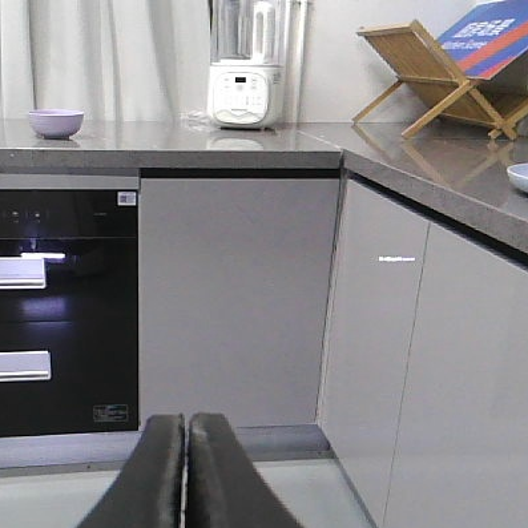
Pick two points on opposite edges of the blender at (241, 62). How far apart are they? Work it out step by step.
Physical span ≈ 18.7 cm
Endpoints: (212, 61), (282, 65)
Span in the image = sqrt((282 - 212)^2 + (65 - 61)^2) = 70 px
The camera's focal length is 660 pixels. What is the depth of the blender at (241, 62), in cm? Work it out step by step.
Distance from the camera = focal length * physical span / span in the image = 660 * 18.7 / 70 = 176.3 cm
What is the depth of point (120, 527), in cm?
8.0
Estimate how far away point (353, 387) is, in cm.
145.4
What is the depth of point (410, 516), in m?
1.176
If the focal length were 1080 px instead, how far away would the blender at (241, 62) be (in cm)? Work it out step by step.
Distance from the camera = focal length * physical span / span in the image = 1080 * 18.7 / 70 = 288.5 cm
